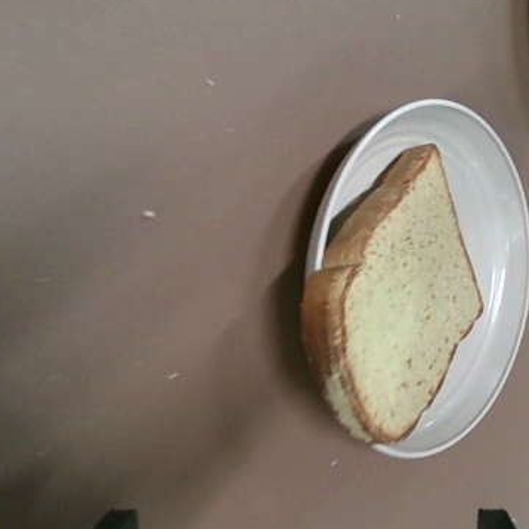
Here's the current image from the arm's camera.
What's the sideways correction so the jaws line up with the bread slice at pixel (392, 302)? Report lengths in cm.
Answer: right: 3.2 cm
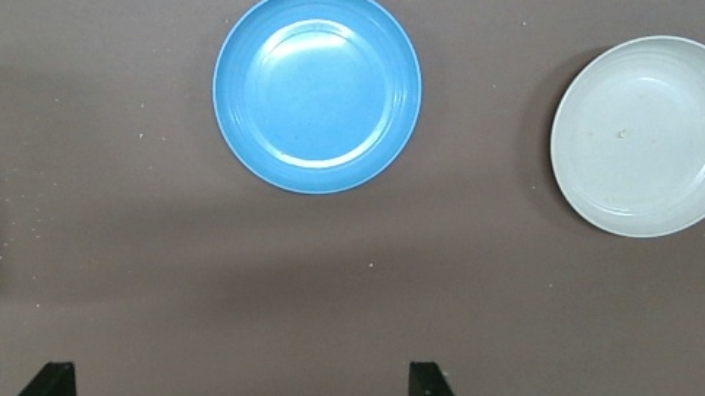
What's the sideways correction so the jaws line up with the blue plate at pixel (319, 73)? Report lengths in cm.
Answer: right: 4.8 cm
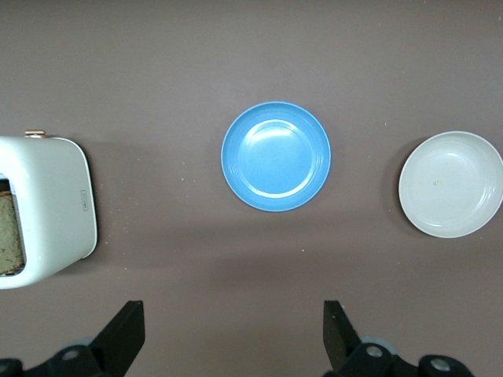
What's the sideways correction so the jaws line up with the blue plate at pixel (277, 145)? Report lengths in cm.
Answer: right: 5.2 cm
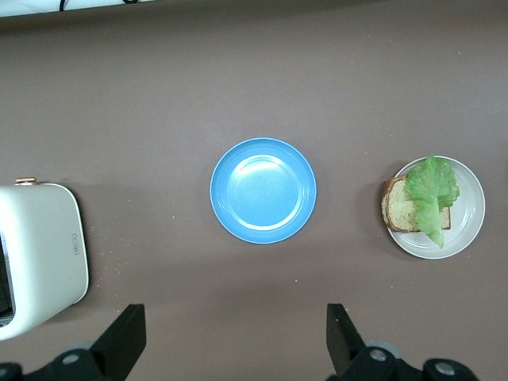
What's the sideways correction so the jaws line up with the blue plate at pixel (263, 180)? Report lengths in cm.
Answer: right: 2.4 cm
